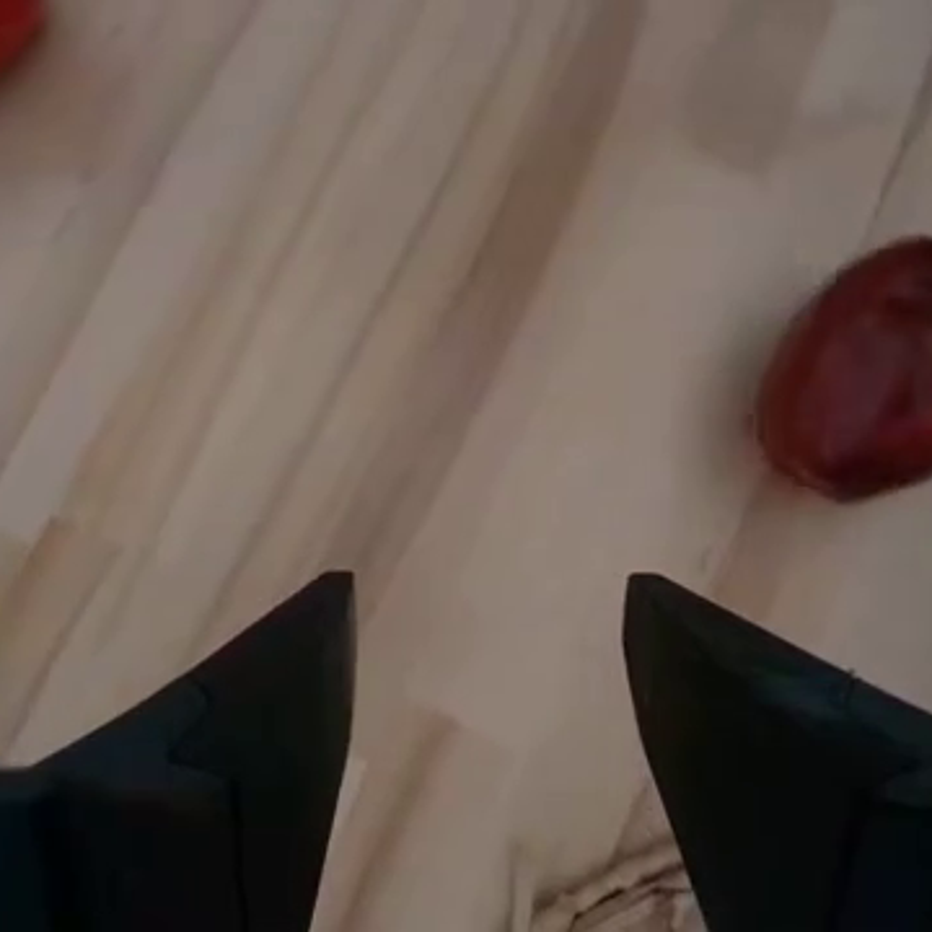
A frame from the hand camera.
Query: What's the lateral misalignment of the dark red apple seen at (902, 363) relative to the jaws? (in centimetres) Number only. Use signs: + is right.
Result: 14
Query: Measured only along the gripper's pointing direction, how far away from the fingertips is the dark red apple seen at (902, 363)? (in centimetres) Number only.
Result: 16
